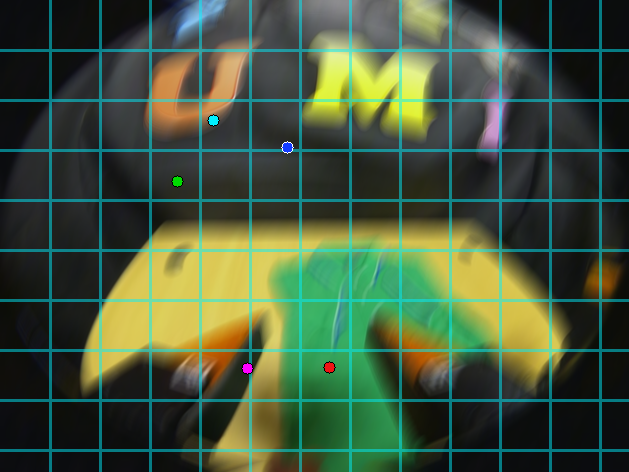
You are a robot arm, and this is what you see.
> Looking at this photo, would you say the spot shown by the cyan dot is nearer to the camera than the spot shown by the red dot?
nope
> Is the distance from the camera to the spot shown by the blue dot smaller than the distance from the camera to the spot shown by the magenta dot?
nope
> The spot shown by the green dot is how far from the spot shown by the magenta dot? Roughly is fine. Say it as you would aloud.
fifty-four centimetres
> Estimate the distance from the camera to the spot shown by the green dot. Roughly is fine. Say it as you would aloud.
forty-five centimetres
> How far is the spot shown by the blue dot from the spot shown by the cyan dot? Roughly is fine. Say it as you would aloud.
twenty-one centimetres
